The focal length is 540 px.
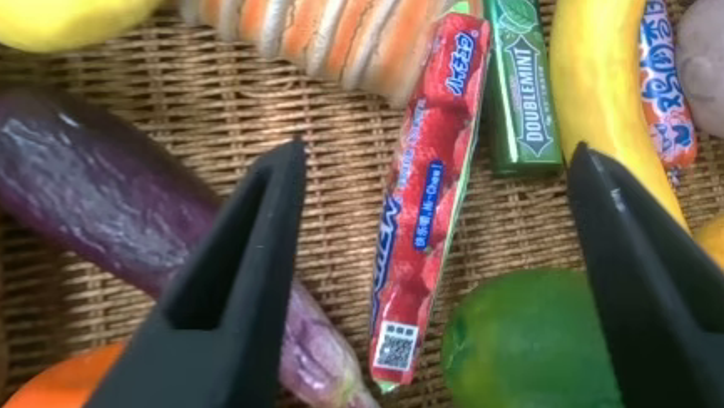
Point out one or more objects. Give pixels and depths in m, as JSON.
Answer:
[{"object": "Hi-Chew stick", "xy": [428, 198], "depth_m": 0.197}]

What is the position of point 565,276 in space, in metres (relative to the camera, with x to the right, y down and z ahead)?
(0.072, 0.026, 0.188)

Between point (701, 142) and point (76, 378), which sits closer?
point (76, 378)

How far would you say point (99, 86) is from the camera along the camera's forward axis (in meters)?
0.22

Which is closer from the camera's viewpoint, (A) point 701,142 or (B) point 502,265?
(B) point 502,265

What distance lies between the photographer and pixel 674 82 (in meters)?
0.23

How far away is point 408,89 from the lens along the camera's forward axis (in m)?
0.22

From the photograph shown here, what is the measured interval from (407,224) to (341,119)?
6.3cm

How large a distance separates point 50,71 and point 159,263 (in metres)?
0.10

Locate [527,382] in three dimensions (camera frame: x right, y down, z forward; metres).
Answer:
(0.052, 0.056, 0.169)

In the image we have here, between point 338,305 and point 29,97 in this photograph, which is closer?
point 29,97

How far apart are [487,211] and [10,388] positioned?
19.1 cm

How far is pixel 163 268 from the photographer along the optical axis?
175 millimetres

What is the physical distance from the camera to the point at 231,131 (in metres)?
0.23

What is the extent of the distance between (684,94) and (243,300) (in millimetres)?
220

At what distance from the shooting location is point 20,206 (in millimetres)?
174

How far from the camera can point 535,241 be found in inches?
9.38

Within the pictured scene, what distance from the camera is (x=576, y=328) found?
6.75 inches
